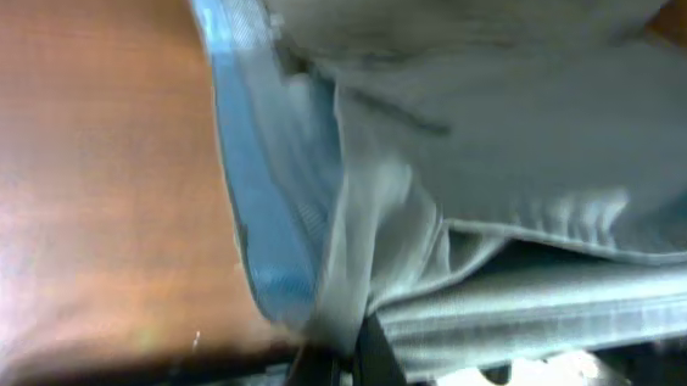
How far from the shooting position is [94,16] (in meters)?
0.230

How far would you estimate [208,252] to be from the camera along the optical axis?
307 millimetres

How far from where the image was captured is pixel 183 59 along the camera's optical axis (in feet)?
0.828

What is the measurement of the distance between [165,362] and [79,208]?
0.487 feet

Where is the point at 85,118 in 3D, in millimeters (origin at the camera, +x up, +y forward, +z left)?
(46, 247, 161)

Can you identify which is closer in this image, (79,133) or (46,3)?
(46,3)

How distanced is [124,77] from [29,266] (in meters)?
0.145

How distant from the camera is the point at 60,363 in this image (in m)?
0.301

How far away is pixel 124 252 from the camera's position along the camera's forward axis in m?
0.285

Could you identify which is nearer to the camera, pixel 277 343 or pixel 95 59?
pixel 95 59

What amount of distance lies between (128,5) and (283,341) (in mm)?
287

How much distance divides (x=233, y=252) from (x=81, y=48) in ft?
0.555

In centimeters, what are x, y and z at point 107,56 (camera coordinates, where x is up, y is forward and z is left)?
(8.3, 23.9, 14.2)

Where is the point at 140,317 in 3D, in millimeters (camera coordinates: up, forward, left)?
(-96, 308, 157)

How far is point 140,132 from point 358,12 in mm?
164

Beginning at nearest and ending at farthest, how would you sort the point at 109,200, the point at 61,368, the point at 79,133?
the point at 79,133, the point at 109,200, the point at 61,368

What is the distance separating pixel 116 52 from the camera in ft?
0.787

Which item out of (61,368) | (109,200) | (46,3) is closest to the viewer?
(46,3)

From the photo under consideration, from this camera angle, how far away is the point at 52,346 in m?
0.294

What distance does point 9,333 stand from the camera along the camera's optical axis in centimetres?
28.0

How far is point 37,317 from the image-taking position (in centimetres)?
28.2

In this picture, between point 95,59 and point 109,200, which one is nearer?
point 95,59

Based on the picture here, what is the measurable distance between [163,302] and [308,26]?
23.3 cm
